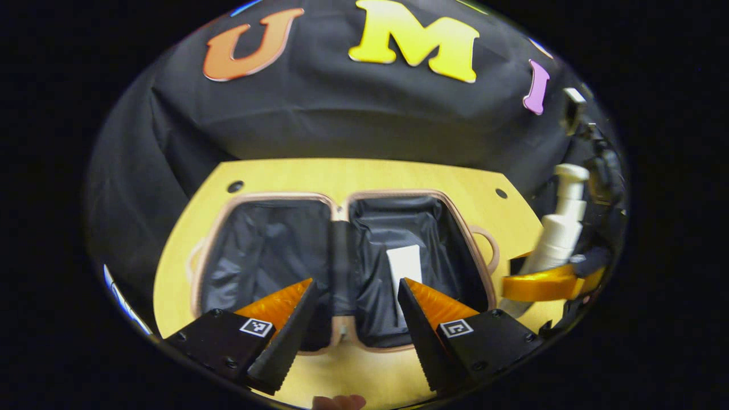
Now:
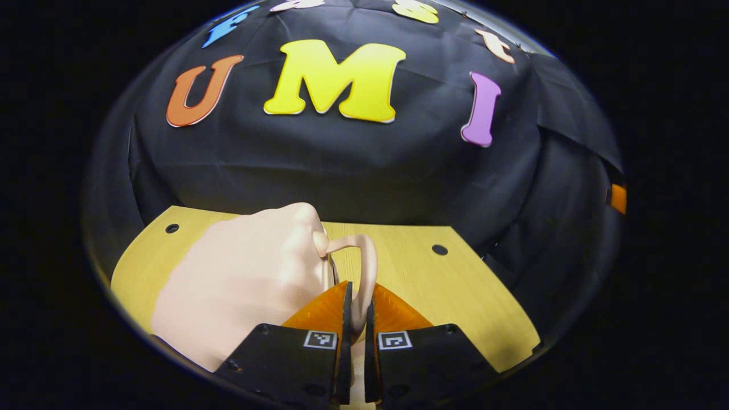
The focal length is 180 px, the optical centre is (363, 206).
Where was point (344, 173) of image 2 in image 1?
[431, 119]
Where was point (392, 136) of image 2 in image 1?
[474, 94]
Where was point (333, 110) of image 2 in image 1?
[423, 65]
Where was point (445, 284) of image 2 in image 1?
[508, 224]
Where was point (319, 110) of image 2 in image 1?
[410, 63]
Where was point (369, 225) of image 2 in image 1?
[443, 166]
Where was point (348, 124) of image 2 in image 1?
[437, 78]
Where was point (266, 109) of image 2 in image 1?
[352, 55]
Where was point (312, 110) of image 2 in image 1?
[403, 62]
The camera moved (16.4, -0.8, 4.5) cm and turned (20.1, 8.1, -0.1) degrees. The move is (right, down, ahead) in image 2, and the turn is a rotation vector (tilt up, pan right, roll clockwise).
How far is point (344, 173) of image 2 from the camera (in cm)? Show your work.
In image 1: (431, 119)
Lens distortion: too large to triangulate
Depth ≈ 44.8 cm
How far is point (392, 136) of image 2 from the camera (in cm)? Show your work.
In image 1: (474, 94)
Lens distortion: too large to triangulate
Depth ≈ 41.7 cm
